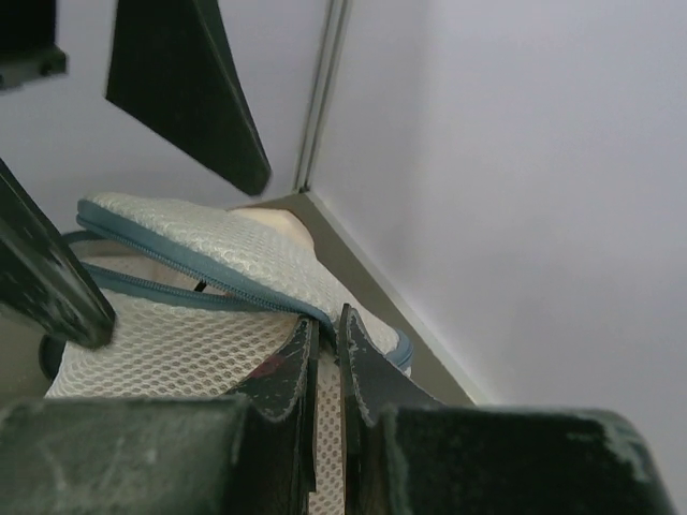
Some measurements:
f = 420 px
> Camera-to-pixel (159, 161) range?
Around 70.5 cm.
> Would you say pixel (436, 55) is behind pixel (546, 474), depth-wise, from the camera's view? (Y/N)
Y
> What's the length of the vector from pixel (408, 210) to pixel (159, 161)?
Around 42.7 cm, point to point.
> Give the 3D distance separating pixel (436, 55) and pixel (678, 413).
I'd say 52.2 cm.
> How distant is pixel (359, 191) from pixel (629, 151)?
roughly 46.0 cm
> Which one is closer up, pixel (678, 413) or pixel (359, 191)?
Pixel (678, 413) is the nearer one.
